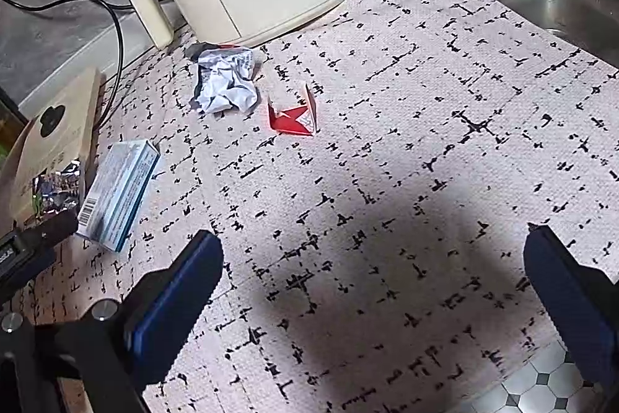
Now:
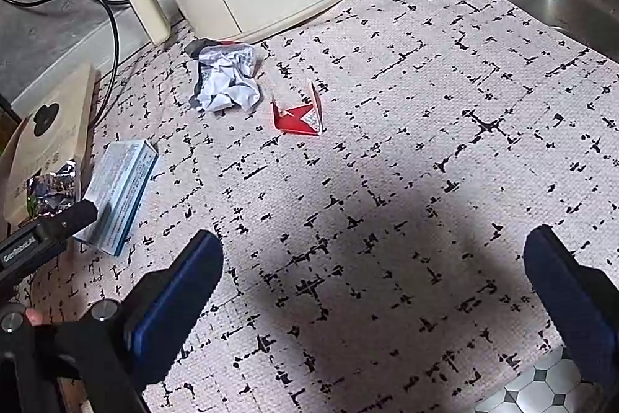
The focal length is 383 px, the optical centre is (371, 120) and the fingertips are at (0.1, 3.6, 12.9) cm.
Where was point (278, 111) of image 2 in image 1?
[274, 112]
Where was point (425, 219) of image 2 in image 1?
[413, 216]
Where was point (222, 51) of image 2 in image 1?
[221, 55]
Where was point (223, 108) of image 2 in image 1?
[222, 110]
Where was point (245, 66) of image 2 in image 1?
[244, 69]
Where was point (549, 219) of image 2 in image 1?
[535, 217]
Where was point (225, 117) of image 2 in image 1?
[224, 118]
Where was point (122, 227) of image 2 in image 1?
[123, 223]
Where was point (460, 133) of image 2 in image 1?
[449, 133]
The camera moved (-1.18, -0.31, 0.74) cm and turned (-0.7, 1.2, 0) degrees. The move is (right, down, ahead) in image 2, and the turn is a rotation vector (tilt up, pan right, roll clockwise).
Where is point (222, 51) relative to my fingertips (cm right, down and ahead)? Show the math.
In image 1: (221, 55)
Lens distortion: small
Corrected for the turn = (221, 55) rotated by (0.7, -1.2, 0) degrees = (211, 50)
Parallax in x = 211 − 222 = -11 px
Pixels from centre = 211 − 371 = -160 px
Depth = (focal length × move right − pixels from centre × move ahead) / parallax = (383 × (-1.18) − (-160) × 0.74) / (-11) = (-451.94 − (-118.4)) / (-11) = -333.54 / (-11) = 30.3 cm
Right of the camera ≈ -12.7 cm
Down from the camera ≈ -5.9 cm
Offset = (right, down, depth) − fingertips = (-12.7, -5.9, 30.3) − (0.1, 3.6, 12.9) = (-12.8, -9.5, 17.4) cm
Would the fingertips close on that exact spot? no
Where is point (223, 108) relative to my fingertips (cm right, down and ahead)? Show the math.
In image 1: (222, 110)
Lens distortion: small
Corrected for the turn = (222, 110) rotated by (0.7, -1.2, 0) degrees = (213, 105)
Parallax in x = 213 − 223 = -10 px
Pixels from centre = 213 − 371 = -158 px
Depth = (focal length × move right − pixels from centre × move ahead) / parallax = (383 × (-1.18) − (-158) × 0.74) / (-10) = (-451.94 − (-116.92)) / (-10) = -335.02 / (-10) = 33.5 cm
Right of the camera ≈ -13.7 cm
Down from the camera ≈ -1.1 cm
Offset = (right, down, depth) − fingertips = (-13.7, -1.1, 33.5) − (0.1, 3.6, 12.9) = (-13.8, -4.7, 20.6) cm
Would the fingertips close on that exact spot? no
